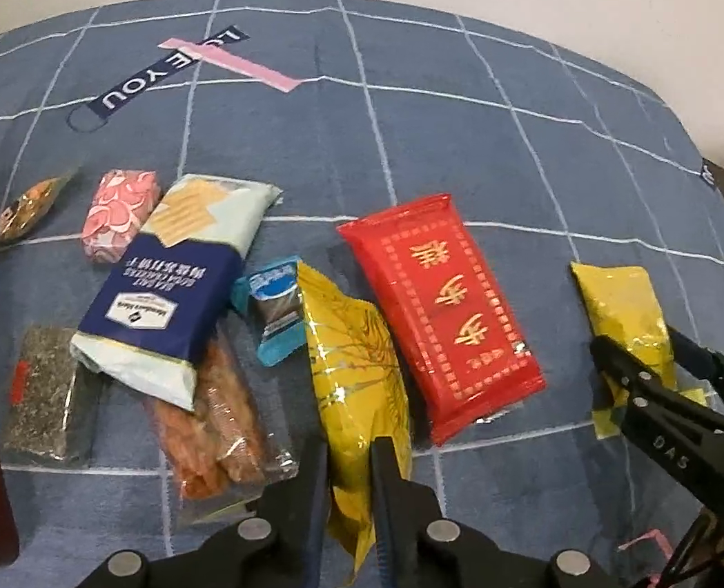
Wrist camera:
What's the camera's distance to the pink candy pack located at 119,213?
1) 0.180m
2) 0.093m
1
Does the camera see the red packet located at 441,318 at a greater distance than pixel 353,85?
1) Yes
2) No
2
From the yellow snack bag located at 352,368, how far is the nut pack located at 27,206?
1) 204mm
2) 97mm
1
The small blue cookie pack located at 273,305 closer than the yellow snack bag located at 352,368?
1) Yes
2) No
2
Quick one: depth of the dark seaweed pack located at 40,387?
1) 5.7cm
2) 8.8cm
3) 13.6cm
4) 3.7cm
3
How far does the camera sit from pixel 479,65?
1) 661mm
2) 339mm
2
